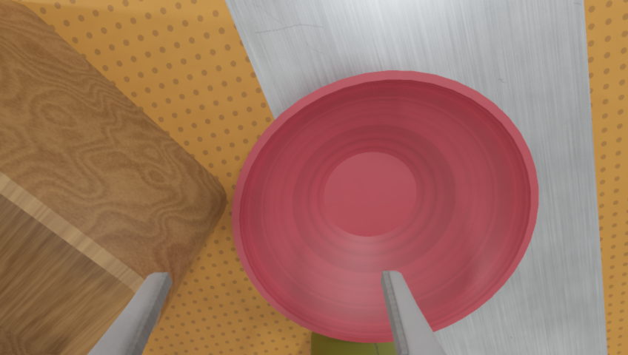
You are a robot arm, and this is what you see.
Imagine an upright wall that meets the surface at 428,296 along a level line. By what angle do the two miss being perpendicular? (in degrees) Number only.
46
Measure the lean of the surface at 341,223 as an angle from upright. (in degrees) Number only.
89
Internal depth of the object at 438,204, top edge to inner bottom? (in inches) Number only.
2
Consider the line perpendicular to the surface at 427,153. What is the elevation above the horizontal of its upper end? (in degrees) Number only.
55
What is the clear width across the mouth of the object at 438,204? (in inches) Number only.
7
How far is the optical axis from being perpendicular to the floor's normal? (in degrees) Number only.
69
